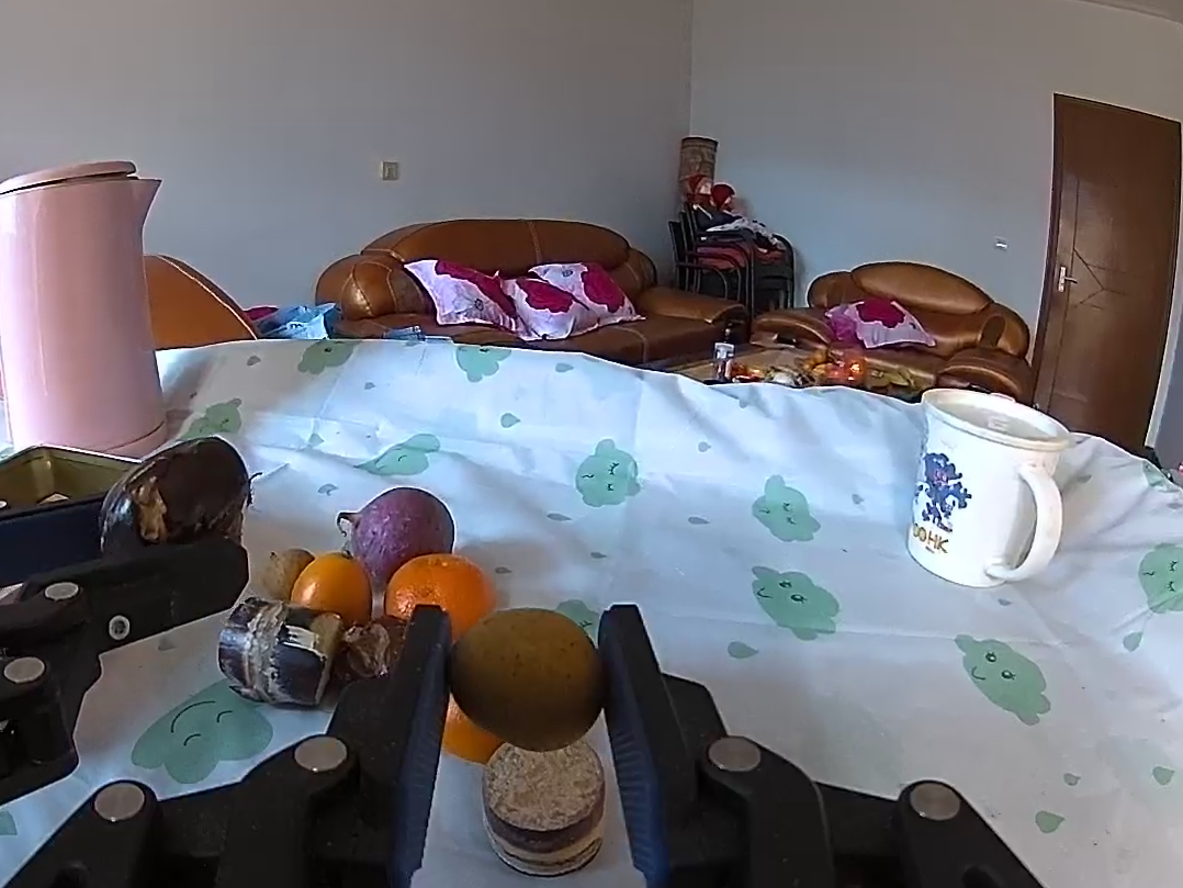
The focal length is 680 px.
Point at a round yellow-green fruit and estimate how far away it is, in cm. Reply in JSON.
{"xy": [526, 673], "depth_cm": 10.4}
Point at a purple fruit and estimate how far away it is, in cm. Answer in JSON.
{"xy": [404, 525], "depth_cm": 29.9}
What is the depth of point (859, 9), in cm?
326.9
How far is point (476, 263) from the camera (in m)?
2.990
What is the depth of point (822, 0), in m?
3.414
